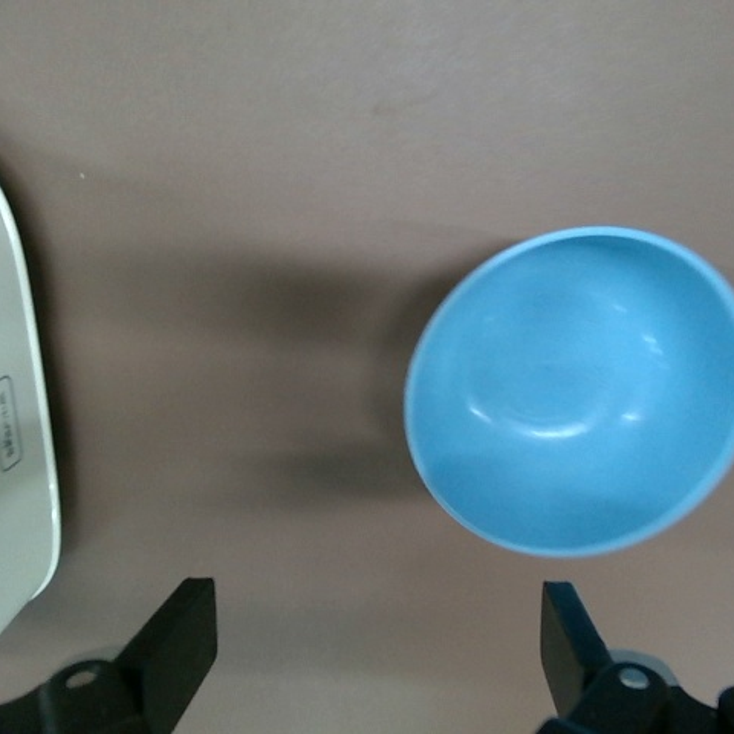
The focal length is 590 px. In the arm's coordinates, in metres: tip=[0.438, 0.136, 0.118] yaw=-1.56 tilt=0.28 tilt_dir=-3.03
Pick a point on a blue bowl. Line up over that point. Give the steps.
Blue bowl: at (584, 389)
Going straight down, the gripper lands at: (387, 412)
Gap right in the picture: about 0.089 m
Gap up in the picture: about 0.013 m
Picture right, in the arm's axes = (cos(yaw), sin(yaw)) = (cos(-1.56), sin(-1.56)) = (0.011, -1.000)
Picture up, in the arm's axes = (-sin(yaw), cos(yaw)) = (1.000, 0.011)
Move = gap right * picture right + gap up * picture up = 0.089 * (0.011, -1.000) + 0.013 * (1.000, 0.011) = (0.014, -0.089) m
Goal = tip + move = (0.438, 0.136) + (0.014, -0.089) = (0.452, 0.047) m
Length of the move = sqrt(0.014^2 + (-0.089)^2) = 0.090 m
Lined up before moving (within 0.02 m)? 0.090 >= 0.02, so no
